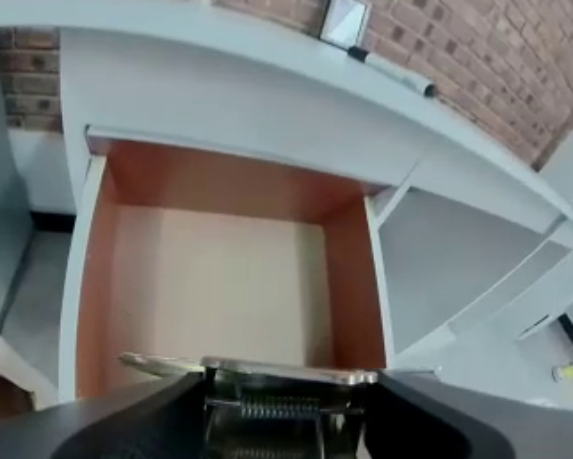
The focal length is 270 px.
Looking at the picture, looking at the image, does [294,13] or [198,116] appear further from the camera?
[294,13]

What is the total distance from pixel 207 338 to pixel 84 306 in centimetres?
14.0

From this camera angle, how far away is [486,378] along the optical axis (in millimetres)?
888

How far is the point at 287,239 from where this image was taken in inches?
14.47

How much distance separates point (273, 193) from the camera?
0.304 metres

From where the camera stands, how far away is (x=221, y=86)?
0.172 metres

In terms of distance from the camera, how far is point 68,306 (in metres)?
0.157

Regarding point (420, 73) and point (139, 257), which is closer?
point (139, 257)

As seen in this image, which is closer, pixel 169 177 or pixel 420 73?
pixel 169 177

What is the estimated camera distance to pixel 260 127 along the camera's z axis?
8.05 inches

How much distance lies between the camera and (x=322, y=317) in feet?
1.131

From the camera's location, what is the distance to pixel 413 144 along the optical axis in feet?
0.773

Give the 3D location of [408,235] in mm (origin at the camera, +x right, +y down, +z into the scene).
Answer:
(407, 17, 855)

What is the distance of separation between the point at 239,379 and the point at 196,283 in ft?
0.770

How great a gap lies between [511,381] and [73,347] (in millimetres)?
1546

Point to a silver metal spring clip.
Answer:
(273, 443)

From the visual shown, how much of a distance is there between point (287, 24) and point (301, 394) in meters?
0.741

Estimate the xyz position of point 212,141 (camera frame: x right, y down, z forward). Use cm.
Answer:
(-5.9, -7.1, 20.8)
